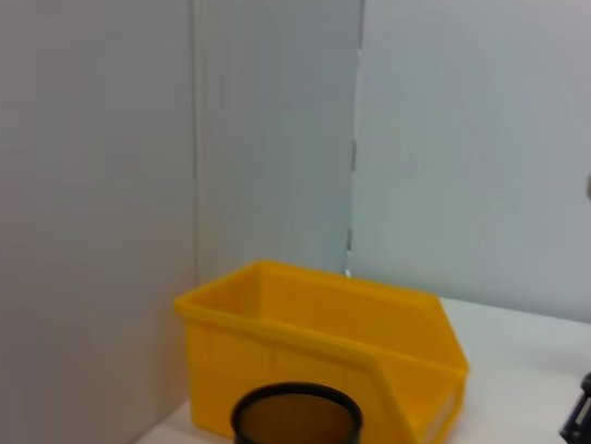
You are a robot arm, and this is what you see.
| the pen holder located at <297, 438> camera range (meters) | 0.456 |
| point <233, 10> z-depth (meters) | 0.615 |
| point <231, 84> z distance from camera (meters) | 0.628 |
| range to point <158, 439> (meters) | 0.571 |
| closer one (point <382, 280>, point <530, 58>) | point <530, 58> |
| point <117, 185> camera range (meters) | 0.501 |
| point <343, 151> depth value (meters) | 0.917 |
